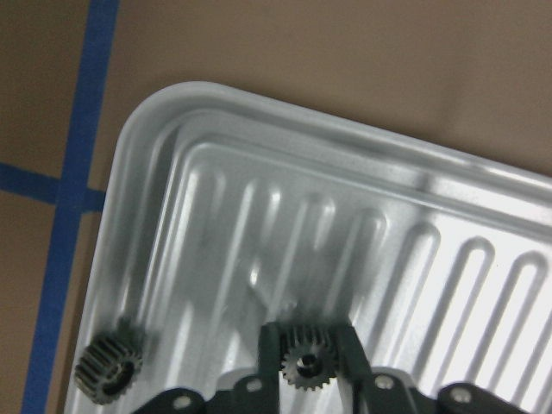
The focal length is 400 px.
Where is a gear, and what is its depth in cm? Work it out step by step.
Pixel: (109, 364)
Endpoints: (82, 354), (129, 385)
Span in the image = √((129 - 82)² + (385 - 354)²) = 56 px
Actual span ≈ 2.0 cm
Distance = focal length · actual span / span in the image = 400 · 2.0 / 56 = 14.3 cm
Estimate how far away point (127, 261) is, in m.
0.148
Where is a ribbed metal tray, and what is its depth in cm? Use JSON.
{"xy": [255, 210], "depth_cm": 14.6}
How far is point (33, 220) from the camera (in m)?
0.152
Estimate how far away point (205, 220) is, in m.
0.147
